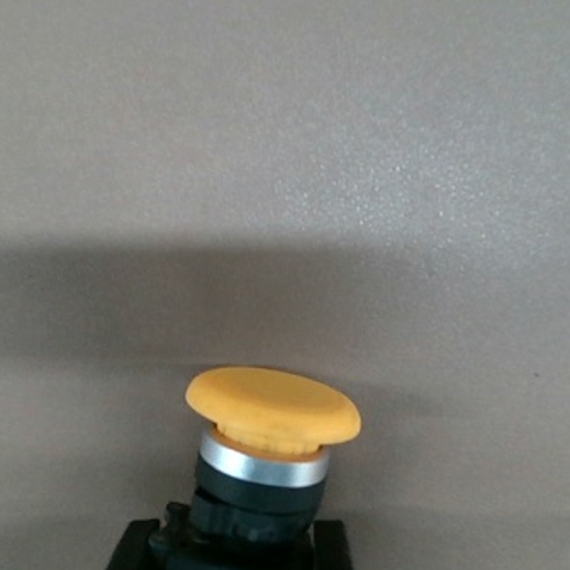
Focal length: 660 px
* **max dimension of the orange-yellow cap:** 3.8 cm
